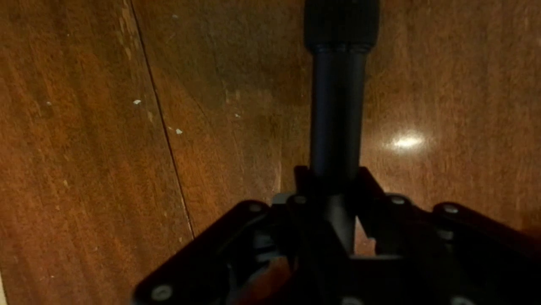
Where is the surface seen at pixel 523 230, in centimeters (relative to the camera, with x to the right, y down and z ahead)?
(21.8, 6.7, 27.0)

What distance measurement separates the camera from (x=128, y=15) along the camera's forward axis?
0.23 metres

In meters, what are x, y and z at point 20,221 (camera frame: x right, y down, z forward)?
(-0.225, 0.061, 0.277)

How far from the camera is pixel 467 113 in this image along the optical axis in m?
0.25

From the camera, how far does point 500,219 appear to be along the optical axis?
26.8 cm

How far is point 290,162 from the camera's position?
0.26 m

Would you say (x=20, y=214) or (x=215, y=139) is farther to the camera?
(x=20, y=214)

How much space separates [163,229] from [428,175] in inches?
9.18

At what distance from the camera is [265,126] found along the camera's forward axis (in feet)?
0.83

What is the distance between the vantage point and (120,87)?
0.24 meters

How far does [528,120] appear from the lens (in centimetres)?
24.7

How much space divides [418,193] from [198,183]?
0.615ft

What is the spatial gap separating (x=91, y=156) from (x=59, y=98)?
5.1 cm

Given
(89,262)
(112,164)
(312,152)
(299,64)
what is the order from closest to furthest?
(312,152)
(299,64)
(112,164)
(89,262)

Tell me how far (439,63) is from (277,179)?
15.5cm

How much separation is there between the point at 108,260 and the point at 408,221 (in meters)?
0.28

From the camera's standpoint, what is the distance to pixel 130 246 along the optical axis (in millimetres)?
281

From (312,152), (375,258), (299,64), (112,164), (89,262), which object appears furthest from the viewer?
(89,262)

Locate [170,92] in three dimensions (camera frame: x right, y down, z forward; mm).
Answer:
(-82, -48, 246)

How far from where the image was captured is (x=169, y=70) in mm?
242

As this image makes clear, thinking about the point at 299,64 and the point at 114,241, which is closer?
the point at 299,64

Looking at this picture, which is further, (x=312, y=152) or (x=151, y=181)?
(x=151, y=181)

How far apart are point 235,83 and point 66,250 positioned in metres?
0.22
